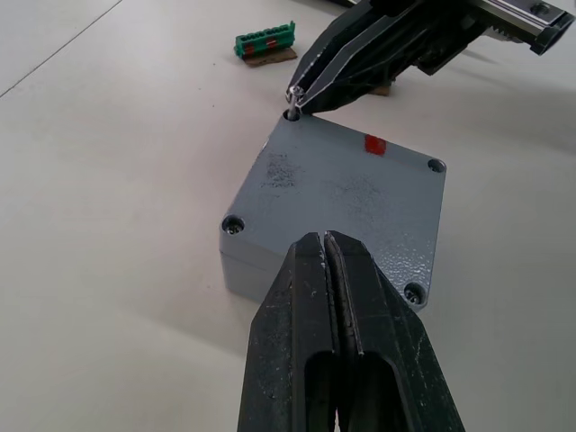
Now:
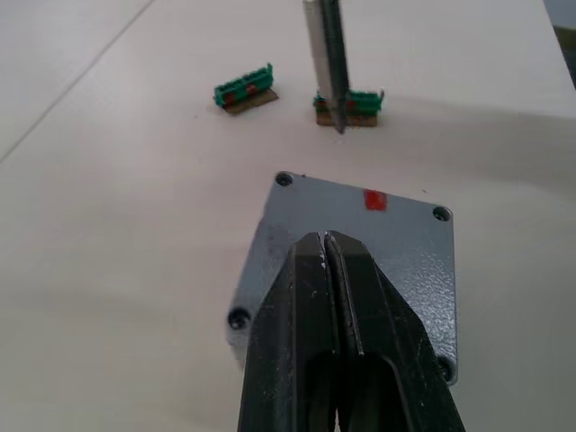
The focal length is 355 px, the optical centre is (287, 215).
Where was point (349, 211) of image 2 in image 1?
[349, 153]
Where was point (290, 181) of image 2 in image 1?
[297, 117]
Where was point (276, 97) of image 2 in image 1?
[295, 56]
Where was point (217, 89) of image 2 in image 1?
[238, 38]
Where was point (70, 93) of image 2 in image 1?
[95, 25]
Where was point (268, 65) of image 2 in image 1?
[291, 23]
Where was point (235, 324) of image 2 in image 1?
[228, 231]
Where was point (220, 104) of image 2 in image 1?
[240, 55]
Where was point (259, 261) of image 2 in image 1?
[258, 182]
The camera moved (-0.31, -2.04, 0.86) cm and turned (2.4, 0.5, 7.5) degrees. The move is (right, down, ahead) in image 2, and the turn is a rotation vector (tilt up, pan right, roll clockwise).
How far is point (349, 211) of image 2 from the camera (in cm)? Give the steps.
Same point in image 1: (349, 153)
Lens distortion: small
Corrected for the turn = (349, 153) rotated by (-2.4, -0.5, -7.5) degrees = (338, 161)
Disparity in y = 161 − 211 = -50 px
Pixels from centre = 161 − 215 = -54 px
Depth = (focal length × move down − pixels from centre × move ahead) / disparity = (355 × (-2.04) − (-54) × 0.86) / (-50) = (-724.2 − (-46.44)) / (-50) = -677.76 / (-50) = 13.6 cm
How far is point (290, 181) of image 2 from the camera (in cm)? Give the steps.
Same point in image 1: (297, 117)
Lens distortion: small
Corrected for the turn = (297, 117) rotated by (-2.4, -0.5, -7.5) degrees = (282, 133)
Disparity in y = 133 − 181 = -48 px
Pixels from centre = 133 − 215 = -82 px
Depth = (focal length × move down − pixels from centre × move ahead) / disparity = (355 × (-2.04) − (-82) × 0.86) / (-48) = (-724.2 − (-70.52)) / (-48) = -653.68 / (-48) = 13.6 cm
